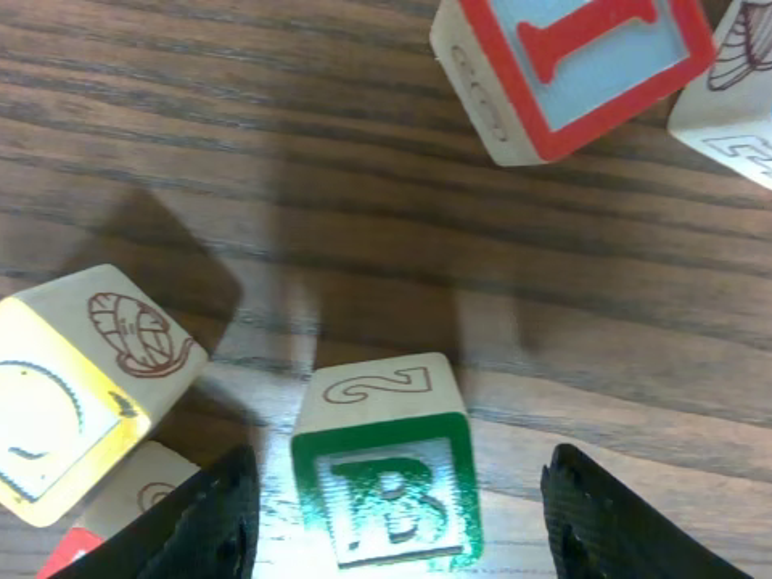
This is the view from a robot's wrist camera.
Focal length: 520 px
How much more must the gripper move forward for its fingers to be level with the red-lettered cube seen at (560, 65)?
0.4 inches
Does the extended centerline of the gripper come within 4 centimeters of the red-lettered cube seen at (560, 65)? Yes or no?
no
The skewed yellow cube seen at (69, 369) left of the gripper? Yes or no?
yes
